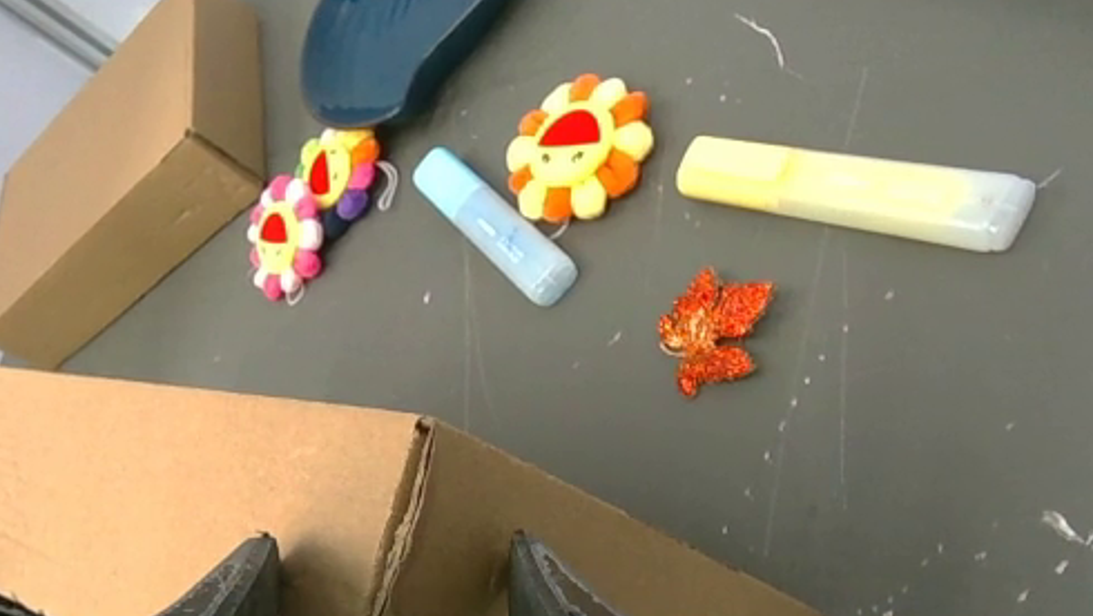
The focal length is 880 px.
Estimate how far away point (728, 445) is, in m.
0.296
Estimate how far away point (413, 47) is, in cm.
47.6
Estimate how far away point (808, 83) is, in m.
0.321
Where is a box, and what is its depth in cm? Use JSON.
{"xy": [155, 157], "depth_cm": 54.0}
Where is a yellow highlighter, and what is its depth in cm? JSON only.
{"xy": [946, 206], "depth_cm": 26.1}
